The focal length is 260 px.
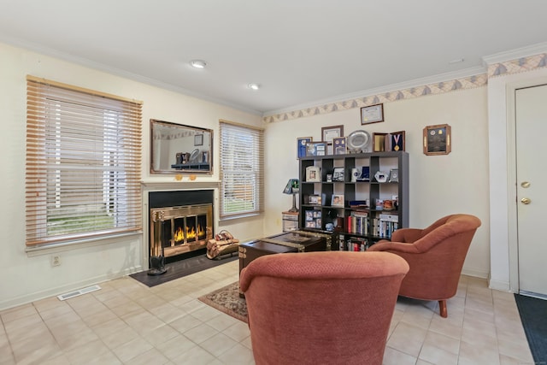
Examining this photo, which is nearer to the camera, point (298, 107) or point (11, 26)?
point (11, 26)

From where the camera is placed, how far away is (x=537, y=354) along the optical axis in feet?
5.90

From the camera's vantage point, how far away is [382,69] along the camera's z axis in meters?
3.24

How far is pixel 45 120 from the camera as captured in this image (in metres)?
2.71

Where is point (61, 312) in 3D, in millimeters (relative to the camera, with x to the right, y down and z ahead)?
(-1932, 1182, 2410)

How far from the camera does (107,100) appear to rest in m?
3.16

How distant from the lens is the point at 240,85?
377 cm

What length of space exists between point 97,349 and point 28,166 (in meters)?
1.90

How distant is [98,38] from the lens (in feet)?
8.26

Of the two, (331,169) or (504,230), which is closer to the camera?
(504,230)

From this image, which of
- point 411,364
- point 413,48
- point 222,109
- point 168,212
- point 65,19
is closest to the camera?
point 411,364

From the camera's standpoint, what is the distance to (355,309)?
1.15 m

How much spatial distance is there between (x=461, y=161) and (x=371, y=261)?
9.70 feet

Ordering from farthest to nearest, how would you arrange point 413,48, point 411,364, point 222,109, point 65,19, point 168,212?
point 222,109, point 168,212, point 413,48, point 65,19, point 411,364

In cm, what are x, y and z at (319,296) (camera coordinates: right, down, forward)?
(19, 47, 111)

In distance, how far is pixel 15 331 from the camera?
211cm

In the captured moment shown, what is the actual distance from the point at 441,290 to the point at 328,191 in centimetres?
223

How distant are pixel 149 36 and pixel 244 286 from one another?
2.43 metres

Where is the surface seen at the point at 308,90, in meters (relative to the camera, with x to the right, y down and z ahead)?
(0.53, -1.39, 3.99)

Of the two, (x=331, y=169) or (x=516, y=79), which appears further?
(x=331, y=169)

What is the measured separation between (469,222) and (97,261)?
381 centimetres

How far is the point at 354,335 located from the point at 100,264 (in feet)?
10.1

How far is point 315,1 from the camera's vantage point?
2.02 m
